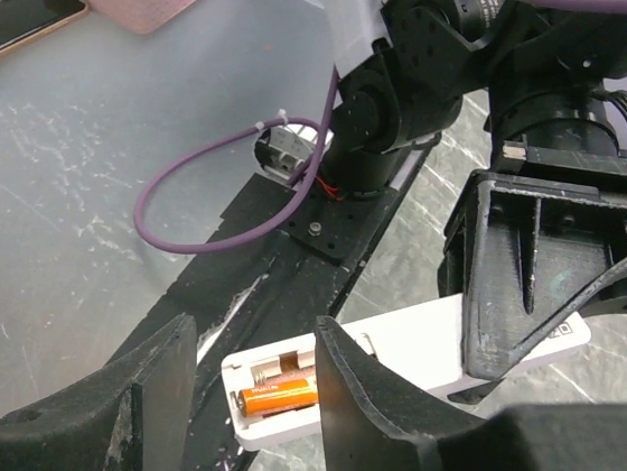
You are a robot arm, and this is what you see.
fingertip distance (the orange battery at (278, 397)) ... 4 centimeters
